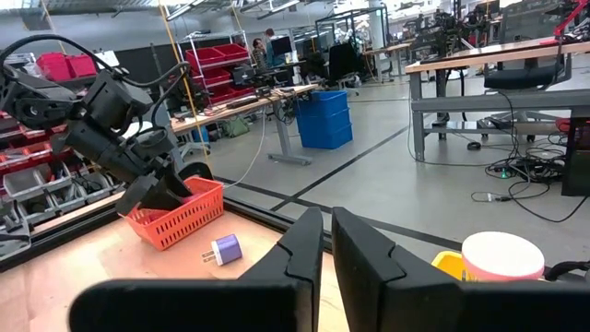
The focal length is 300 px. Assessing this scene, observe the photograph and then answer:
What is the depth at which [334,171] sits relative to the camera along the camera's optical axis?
9.283ft

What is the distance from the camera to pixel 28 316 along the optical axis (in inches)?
15.24

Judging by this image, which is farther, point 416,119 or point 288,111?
point 288,111

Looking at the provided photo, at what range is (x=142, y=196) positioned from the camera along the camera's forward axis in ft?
1.380

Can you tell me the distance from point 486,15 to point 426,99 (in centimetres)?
95.4

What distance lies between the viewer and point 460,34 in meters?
2.215

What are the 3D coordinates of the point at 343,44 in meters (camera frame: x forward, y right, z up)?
(4.783, 0.749, 1.967)

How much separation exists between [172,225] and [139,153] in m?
0.125

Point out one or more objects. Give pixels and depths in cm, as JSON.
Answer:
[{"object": "pink roll", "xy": [502, 254], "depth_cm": 18.9}]

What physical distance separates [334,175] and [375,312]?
270.0 centimetres

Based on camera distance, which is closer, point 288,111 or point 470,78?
point 470,78

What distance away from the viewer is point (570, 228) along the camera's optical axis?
1.513 meters

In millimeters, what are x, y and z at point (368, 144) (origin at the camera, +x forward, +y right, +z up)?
(3333, 797, 255)

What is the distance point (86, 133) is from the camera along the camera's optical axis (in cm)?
43.2

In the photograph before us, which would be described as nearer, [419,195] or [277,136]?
[419,195]

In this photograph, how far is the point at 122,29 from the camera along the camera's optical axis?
4.245 meters

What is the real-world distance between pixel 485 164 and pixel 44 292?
2.667 m

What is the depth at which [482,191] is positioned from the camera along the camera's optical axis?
2.002 meters
